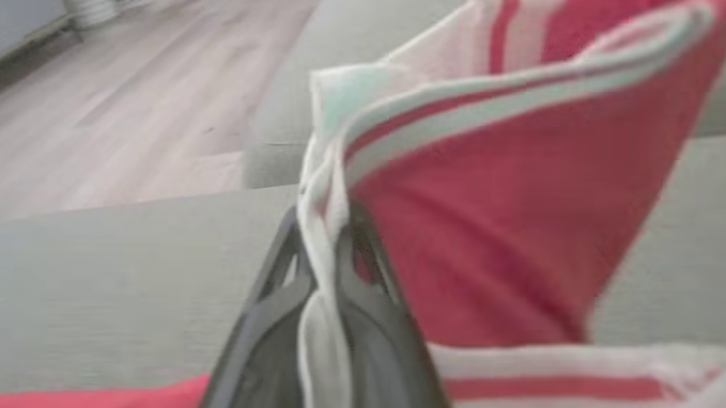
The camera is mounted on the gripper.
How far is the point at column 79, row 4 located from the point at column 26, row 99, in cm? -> Somewhere around 106.6 cm.
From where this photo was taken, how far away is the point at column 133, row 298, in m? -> It's about 0.287 m away.
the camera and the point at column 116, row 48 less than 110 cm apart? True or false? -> False.
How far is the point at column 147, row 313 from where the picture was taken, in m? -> Its depth is about 0.273 m.
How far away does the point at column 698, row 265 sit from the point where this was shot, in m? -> 0.234 m or so.
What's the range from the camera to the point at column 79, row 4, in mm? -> Maybe 2856 mm.
